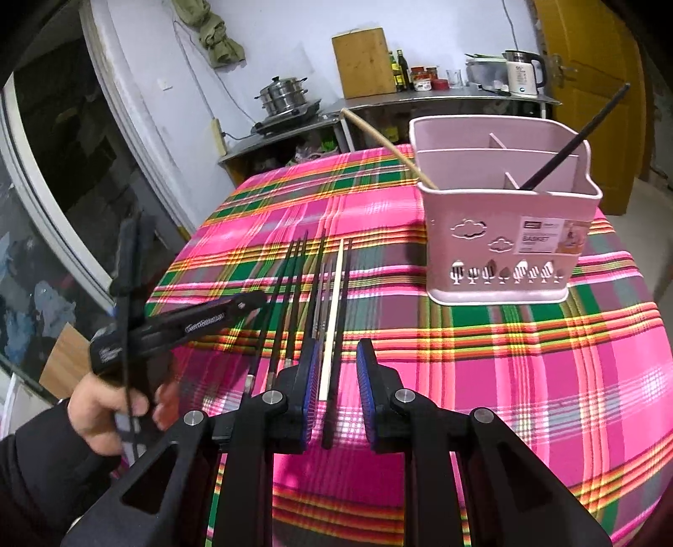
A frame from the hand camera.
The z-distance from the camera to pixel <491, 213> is 14 cm.
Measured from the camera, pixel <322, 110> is 125 cm away.
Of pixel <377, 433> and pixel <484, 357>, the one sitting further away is pixel <484, 357>.
